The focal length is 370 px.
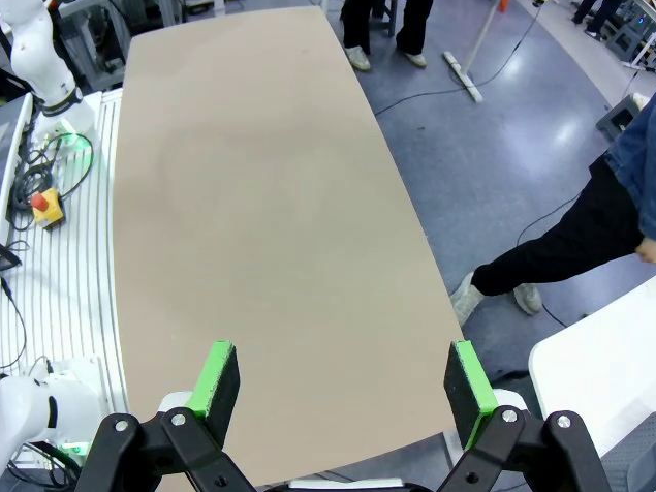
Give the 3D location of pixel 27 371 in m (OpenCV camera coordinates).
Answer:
(-0.711, 0.291, 0.644)

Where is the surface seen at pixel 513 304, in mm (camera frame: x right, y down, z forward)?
(889, 275, 1630)

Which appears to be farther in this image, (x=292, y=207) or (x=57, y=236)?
(x=57, y=236)

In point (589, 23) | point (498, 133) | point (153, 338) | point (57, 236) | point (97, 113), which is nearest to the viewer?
point (153, 338)

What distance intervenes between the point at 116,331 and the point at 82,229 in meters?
0.290

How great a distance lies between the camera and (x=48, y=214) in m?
0.754

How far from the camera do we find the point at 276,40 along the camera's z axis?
92.7cm

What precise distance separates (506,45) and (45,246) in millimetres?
3233

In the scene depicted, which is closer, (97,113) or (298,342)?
(298,342)

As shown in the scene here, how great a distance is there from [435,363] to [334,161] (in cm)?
44.4

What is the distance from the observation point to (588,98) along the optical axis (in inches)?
94.00

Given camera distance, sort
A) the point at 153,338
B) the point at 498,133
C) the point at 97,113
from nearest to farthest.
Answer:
the point at 153,338, the point at 97,113, the point at 498,133

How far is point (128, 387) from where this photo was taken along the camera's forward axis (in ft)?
1.803

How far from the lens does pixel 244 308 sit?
24.66 inches

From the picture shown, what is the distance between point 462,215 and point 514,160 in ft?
1.930

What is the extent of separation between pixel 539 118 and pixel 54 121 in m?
2.652

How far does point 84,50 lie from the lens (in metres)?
1.536

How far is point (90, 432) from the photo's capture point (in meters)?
0.589

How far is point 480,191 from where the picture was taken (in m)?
1.874

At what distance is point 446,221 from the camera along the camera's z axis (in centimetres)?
177.7

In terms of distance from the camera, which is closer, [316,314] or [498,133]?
[316,314]

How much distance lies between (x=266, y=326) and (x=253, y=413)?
0.149m

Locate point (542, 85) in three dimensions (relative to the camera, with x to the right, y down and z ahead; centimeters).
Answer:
(163.2, -123.5, 235.1)
